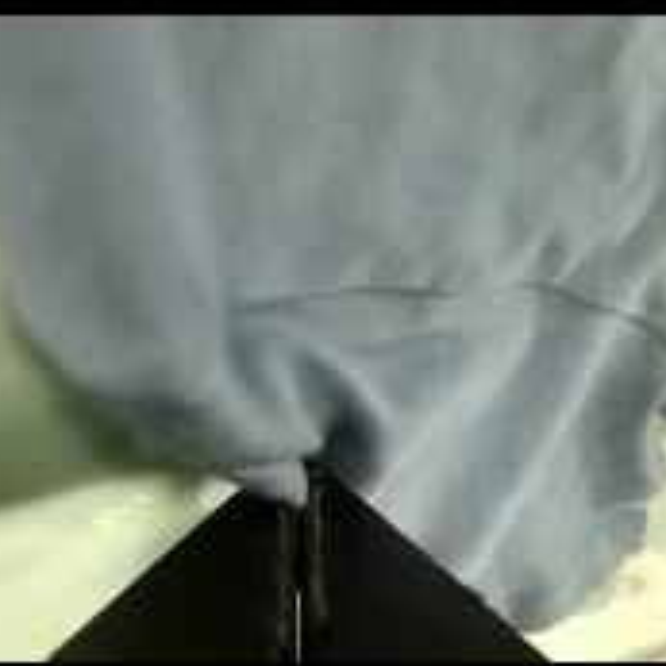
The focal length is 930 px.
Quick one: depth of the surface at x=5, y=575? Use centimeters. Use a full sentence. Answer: The surface at x=5, y=575 appears at a camera distance of 15.6 cm.
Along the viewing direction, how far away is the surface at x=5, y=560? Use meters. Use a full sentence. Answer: The camera is separated from the surface at x=5, y=560 by 0.155 m.
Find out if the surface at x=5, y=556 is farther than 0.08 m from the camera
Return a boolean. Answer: True
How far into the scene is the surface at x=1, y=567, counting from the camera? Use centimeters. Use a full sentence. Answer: The distance from the camera to the surface at x=1, y=567 is 15.5 cm.
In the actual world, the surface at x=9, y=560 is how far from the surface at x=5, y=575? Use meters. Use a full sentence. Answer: The estimated distance from the surface at x=5, y=575 to the surface at x=9, y=560 is 0.003 m.
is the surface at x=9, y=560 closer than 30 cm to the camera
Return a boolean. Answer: True
